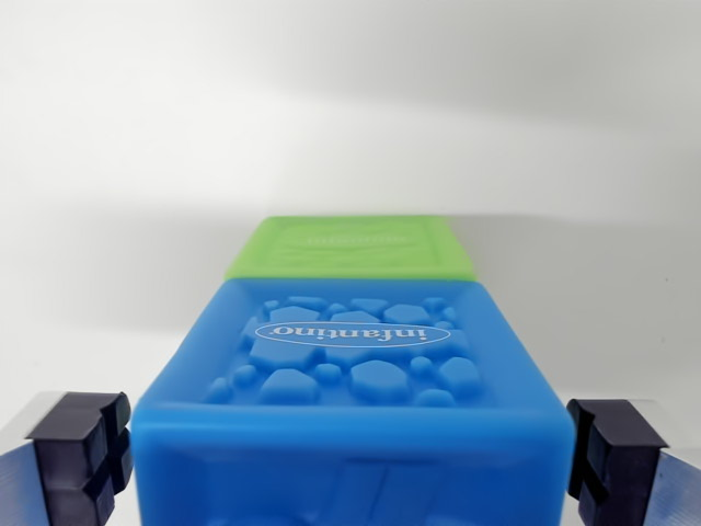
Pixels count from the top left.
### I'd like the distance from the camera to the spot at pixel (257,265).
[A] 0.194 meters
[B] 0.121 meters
B

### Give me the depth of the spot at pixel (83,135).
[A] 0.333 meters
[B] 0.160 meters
B

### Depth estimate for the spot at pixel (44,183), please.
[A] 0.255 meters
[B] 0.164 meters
B

